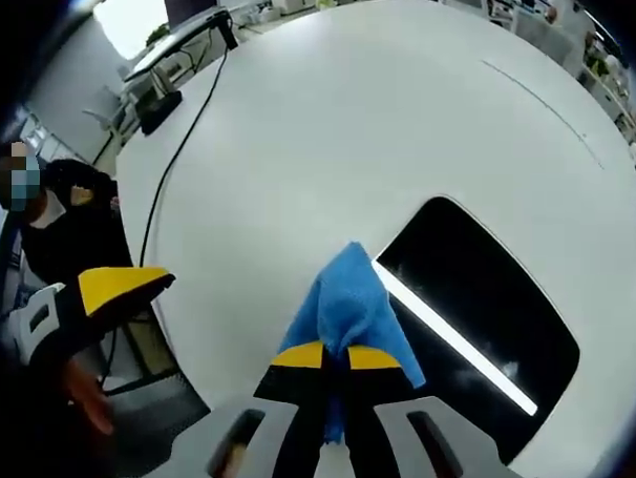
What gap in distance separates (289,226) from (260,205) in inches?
1.28

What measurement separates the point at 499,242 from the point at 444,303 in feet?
0.214

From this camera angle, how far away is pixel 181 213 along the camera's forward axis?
0.630ft

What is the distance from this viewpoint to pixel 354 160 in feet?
0.557

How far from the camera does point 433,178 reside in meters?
0.152

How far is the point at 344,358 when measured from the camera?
0.093 metres

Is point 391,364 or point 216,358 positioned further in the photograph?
point 216,358

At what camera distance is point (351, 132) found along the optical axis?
0.180 meters

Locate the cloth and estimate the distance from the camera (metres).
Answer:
(350, 303), 0.102 metres

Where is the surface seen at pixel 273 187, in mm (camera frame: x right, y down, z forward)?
(-37, -42, 176)

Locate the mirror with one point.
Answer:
[480, 324]

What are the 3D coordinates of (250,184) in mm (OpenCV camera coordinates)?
(-59, -47, 183)

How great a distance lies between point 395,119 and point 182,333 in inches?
10.69

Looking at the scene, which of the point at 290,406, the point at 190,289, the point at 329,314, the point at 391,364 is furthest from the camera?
the point at 190,289

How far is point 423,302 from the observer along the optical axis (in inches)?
4.88

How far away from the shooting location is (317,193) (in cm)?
16.6

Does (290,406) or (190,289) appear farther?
(190,289)

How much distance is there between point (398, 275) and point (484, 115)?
210 millimetres

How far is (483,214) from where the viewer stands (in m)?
0.135
